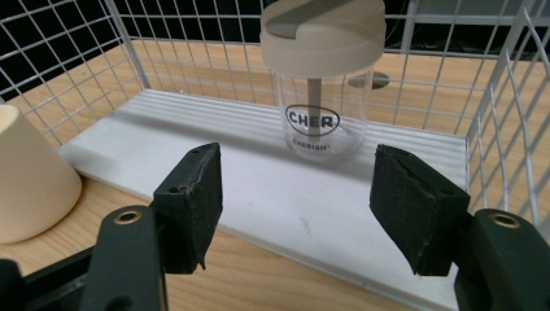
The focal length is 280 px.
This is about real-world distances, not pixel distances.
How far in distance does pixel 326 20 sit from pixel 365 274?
0.150 m

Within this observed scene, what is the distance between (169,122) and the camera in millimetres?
321

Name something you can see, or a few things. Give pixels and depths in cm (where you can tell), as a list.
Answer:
- clear tumbler (321, 123)
- mug (33, 182): 22.4 cm

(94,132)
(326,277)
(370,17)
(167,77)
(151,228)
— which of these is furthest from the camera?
(167,77)

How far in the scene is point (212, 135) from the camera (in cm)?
29.0

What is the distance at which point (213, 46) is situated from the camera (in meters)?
0.538

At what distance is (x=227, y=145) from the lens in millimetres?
273

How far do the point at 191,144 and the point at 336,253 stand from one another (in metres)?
0.177

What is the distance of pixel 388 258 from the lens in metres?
0.170

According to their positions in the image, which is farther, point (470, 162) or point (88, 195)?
point (88, 195)

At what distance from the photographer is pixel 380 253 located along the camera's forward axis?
0.174 m

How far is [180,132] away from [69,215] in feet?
0.415

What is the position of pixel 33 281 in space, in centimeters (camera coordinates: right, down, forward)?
(-5.1, 2.7, 5.9)

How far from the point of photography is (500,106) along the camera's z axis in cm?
29.1

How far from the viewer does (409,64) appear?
38.2cm

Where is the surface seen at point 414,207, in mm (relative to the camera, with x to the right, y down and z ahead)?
(40, 15, 79)

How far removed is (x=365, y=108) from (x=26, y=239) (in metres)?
0.299

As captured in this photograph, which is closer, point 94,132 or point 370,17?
point 370,17
